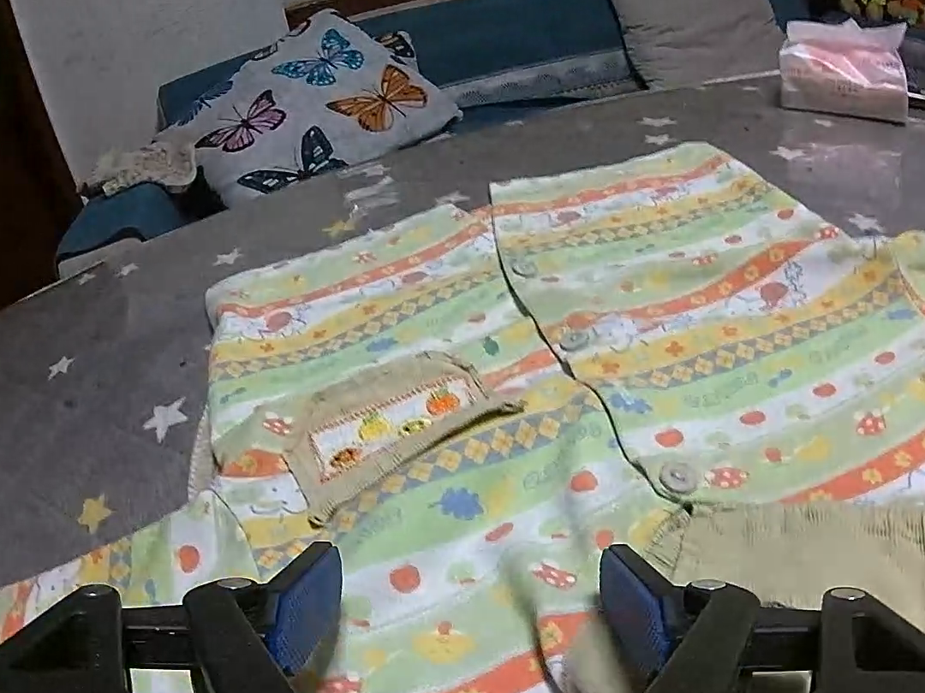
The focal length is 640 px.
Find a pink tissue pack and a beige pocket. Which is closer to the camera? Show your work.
Pink tissue pack: pixel (835, 68), depth ≈ 43.6 cm
Beige pocket: pixel (355, 432), depth ≈ 24.2 cm
Compare the depths: 24.2 < 43.6
Closer to the camera: beige pocket
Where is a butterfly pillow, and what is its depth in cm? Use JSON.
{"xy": [326, 99], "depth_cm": 135.6}
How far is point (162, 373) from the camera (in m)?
0.312
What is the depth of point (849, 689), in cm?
6.3
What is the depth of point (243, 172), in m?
1.295
